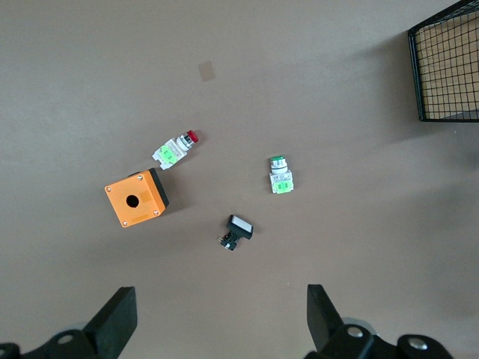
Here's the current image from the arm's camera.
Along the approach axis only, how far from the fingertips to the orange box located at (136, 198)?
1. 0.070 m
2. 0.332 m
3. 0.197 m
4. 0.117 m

2

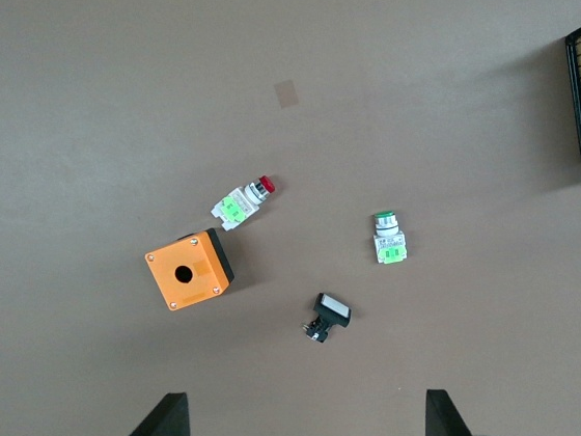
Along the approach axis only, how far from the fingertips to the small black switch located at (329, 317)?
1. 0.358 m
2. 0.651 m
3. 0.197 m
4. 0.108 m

1

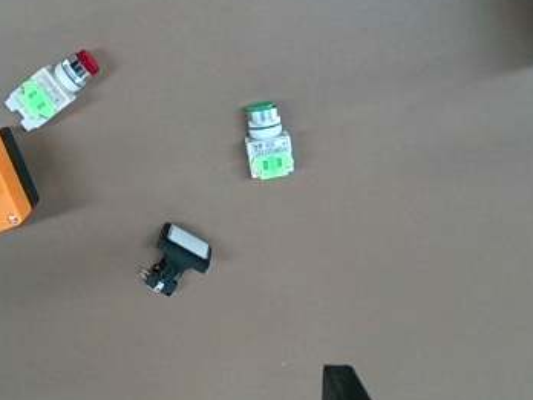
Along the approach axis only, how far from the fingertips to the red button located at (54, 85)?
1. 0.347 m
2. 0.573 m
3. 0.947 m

1

